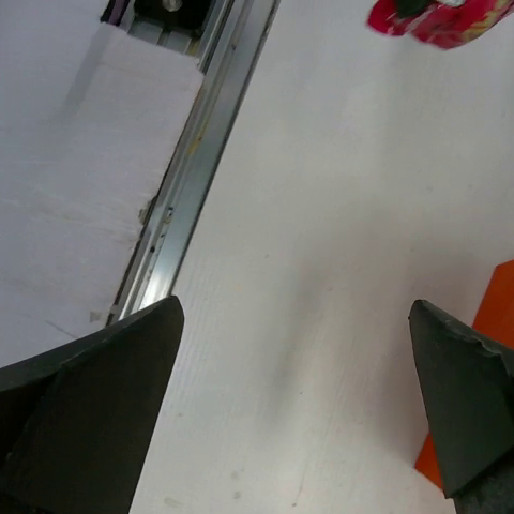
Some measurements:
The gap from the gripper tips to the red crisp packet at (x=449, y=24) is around 182 mm.
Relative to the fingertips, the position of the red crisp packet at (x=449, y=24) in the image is higher.
